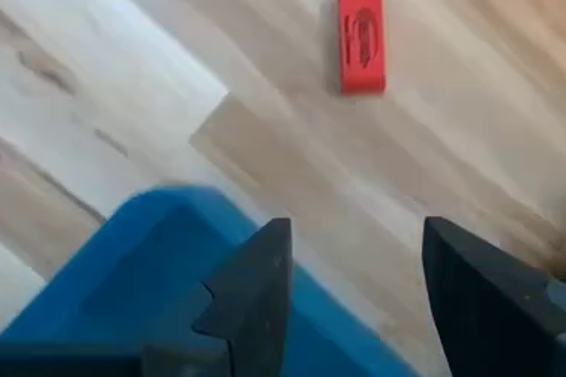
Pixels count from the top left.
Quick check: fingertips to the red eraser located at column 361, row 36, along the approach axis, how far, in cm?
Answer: The red eraser located at column 361, row 36: 13.5 cm.
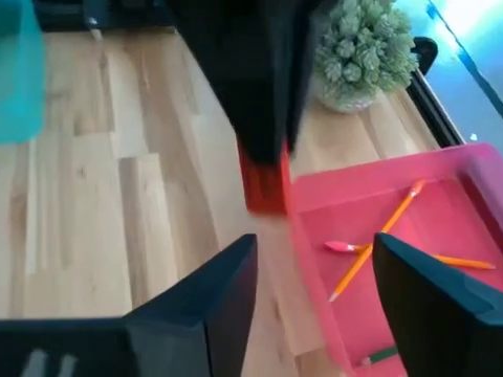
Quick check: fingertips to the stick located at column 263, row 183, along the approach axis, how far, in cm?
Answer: The stick located at column 263, row 183: 4.7 cm.
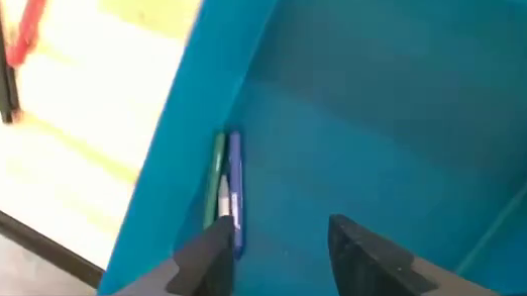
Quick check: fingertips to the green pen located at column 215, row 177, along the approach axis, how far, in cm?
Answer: The green pen located at column 215, row 177: 10.2 cm.
